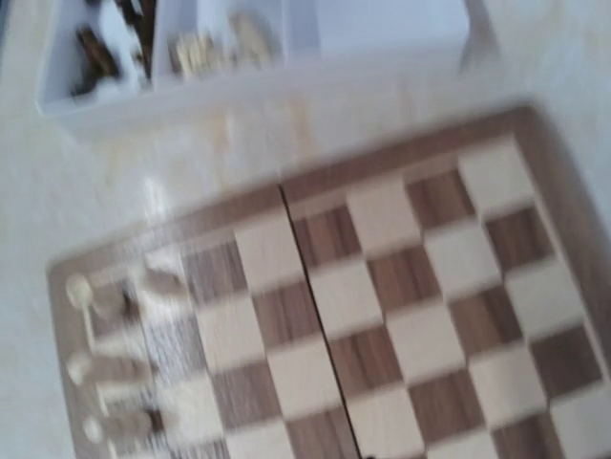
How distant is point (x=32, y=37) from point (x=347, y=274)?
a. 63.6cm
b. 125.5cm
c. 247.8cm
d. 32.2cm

d. 32.2cm

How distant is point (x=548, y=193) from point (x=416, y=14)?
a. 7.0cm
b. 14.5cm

b. 14.5cm

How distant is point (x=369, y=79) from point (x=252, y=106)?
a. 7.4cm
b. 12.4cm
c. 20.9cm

a. 7.4cm

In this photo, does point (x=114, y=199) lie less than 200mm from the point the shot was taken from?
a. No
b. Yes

a. No

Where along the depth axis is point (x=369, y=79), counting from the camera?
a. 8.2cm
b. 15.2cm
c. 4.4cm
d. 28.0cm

d. 28.0cm

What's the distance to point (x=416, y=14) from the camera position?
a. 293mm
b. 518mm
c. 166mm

a. 293mm

